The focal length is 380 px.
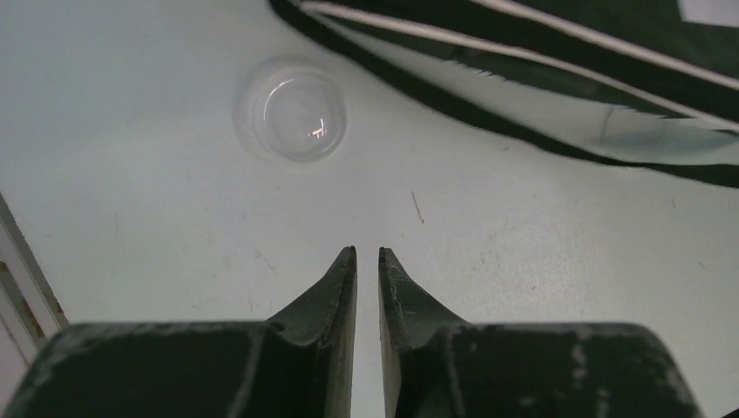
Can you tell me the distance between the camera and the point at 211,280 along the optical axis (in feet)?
0.83

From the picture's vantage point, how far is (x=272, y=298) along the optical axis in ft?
0.87

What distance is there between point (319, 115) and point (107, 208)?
14.8cm

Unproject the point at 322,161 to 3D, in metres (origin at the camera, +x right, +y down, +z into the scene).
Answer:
(-0.034, -0.034, 0.260)

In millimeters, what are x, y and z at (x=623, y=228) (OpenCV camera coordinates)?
(218, 16, 322)

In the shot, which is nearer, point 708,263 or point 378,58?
point 378,58

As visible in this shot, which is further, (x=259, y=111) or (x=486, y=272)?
(x=486, y=272)

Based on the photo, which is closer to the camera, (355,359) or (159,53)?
(159,53)

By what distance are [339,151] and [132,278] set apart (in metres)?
0.16

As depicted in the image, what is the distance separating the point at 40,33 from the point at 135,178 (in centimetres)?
9.5

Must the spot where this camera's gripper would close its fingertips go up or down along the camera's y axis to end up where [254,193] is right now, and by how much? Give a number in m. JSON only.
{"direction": "up", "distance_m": 0.029}

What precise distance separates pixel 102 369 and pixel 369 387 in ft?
0.94

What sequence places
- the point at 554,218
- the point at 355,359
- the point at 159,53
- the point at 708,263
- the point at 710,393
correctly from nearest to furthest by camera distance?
the point at 159,53 → the point at 355,359 → the point at 554,218 → the point at 708,263 → the point at 710,393

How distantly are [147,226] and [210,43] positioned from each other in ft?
0.41

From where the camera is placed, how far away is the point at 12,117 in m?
0.22

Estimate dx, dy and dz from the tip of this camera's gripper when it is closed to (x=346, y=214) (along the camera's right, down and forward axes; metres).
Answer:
(-0.016, -0.015, 0.119)

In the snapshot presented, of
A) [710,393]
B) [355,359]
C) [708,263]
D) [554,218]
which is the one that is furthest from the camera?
[710,393]

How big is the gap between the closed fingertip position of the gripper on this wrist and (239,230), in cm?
13.7

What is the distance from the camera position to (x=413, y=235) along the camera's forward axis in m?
0.28

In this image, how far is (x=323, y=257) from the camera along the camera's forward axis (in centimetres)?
26.9

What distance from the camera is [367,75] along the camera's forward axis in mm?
258

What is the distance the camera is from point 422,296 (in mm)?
94

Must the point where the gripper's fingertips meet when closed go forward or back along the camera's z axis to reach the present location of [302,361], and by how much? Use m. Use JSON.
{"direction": "back", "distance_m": 0.104}

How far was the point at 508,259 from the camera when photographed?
30.1 cm

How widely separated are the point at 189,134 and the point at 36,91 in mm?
86

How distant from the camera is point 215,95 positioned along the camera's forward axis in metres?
0.24

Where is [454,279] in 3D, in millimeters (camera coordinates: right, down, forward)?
(65, 54, 293)
